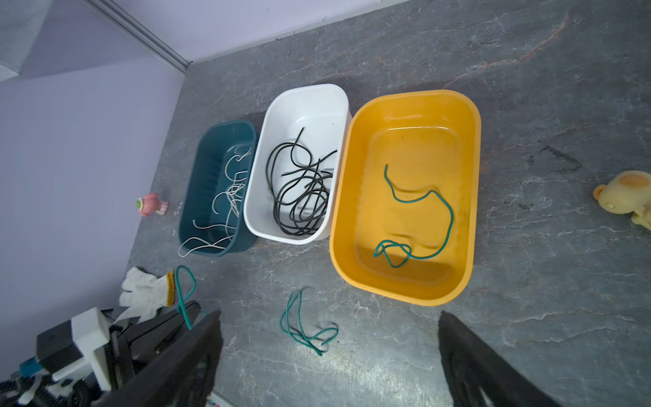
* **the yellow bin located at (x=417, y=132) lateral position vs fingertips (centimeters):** right: 14.0
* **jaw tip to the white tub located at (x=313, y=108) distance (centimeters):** 39.0
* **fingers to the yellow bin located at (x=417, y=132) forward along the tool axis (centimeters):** 29.2
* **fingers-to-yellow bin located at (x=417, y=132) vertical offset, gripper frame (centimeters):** up: 1.1
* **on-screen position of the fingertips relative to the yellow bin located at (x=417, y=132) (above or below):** below
